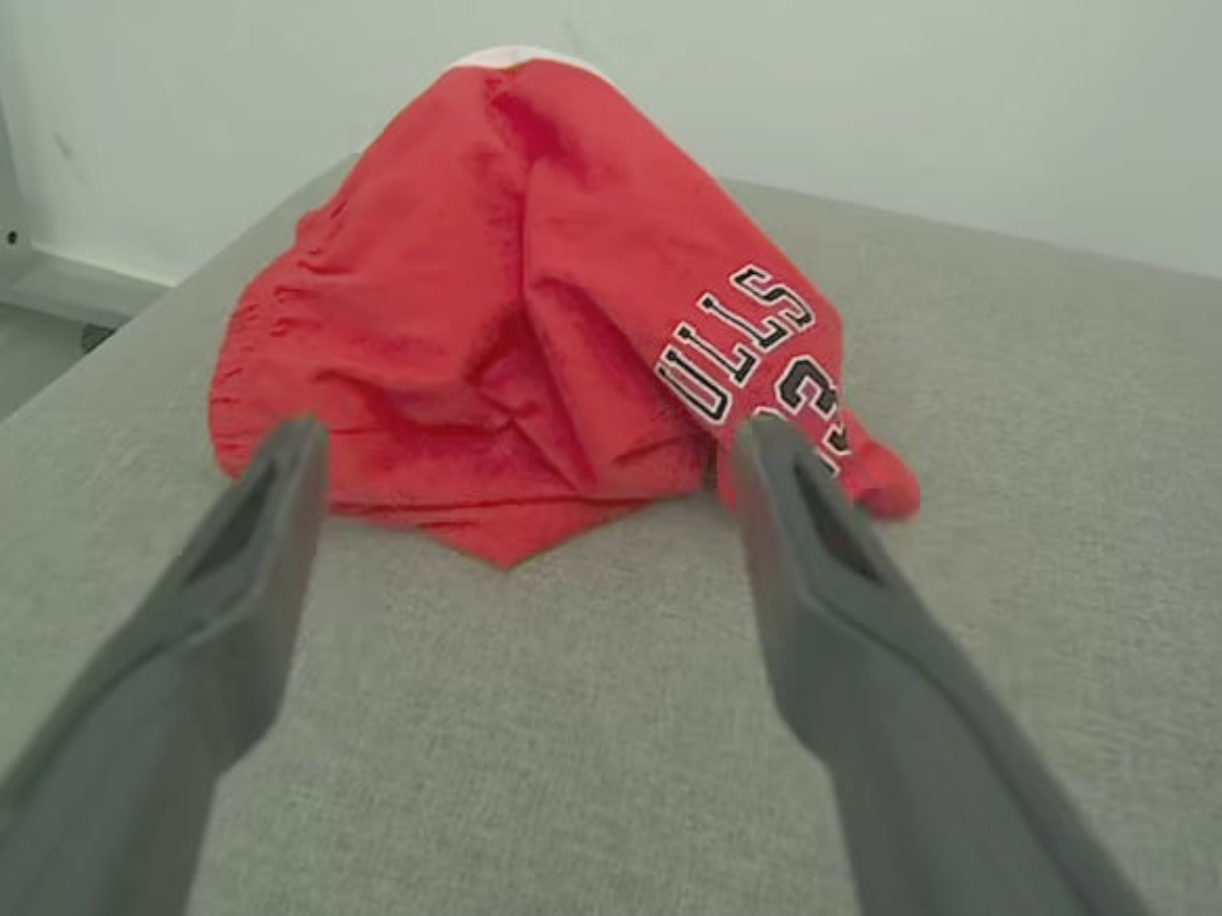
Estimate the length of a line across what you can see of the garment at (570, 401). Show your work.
True size ~ 12.8 cm
Edge pixels: (441, 539), (744, 217)
Apparent size = sqrt((744 - 441)**2 + (539 - 217)**2) = 442 px
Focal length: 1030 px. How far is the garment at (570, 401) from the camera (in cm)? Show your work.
Distance = focal length * true size / apparent size = 1030 * 12.8 / 442 = 29.8 cm
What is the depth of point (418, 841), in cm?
23.9
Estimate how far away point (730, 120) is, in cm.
70.7
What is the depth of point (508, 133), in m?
0.32
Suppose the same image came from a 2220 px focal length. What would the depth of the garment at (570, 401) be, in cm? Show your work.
Distance = focal length * true size / apparent size = 2220 * 12.8 / 442 = 64.3 cm
